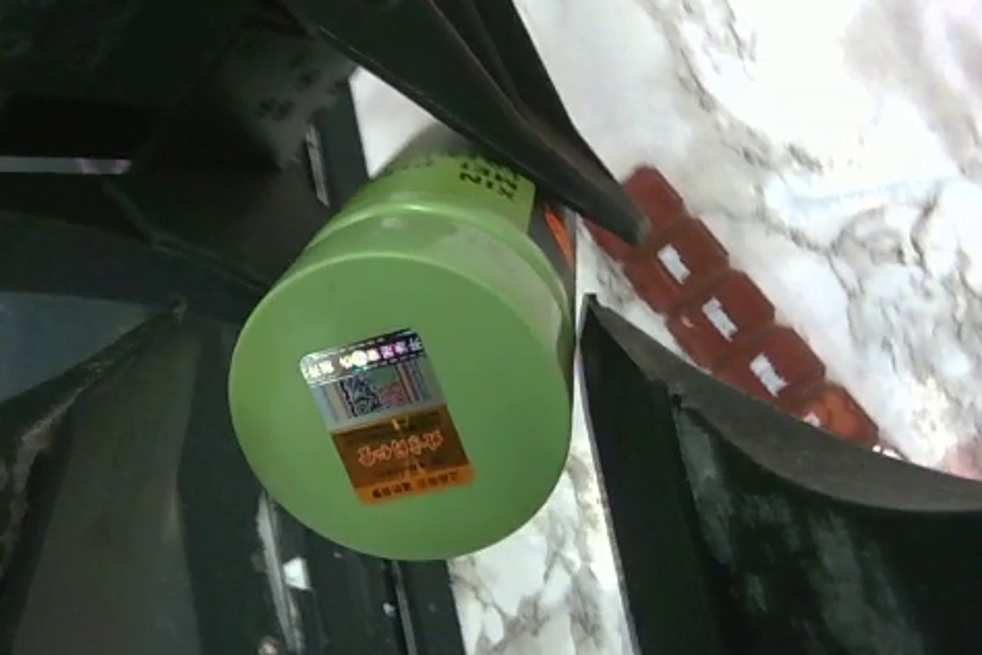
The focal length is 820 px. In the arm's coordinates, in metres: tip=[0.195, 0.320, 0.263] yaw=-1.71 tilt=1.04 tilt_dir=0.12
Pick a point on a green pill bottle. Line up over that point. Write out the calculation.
Green pill bottle: at (402, 378)
Where the gripper would land: (386, 325)
Gap right in the image ≈ 0.018 m
Gap up in the image ≈ -0.007 m
Image right, in the arm's axes = (cos(yaw), sin(yaw)) = (cos(-1.71), sin(-1.71)) = (-0.139, -0.990)
Image up, in the arm's axes = (-sin(yaw), cos(yaw)) = (0.990, -0.139)
Move = gap right * image right + gap up * image up = 0.018 * (-0.139, -0.990) + (-0.007) * (0.990, -0.139) = (-0.009, -0.017) m
Target = tip + move = (0.195, 0.320) + (-0.009, -0.017) = (0.186, 0.303) m
Length of the move = sqrt((-0.009)^2 + (-0.017)^2) = 0.019 m
Lined up before the move (within 0.02 m)? 0.019 < 0.02, so yes
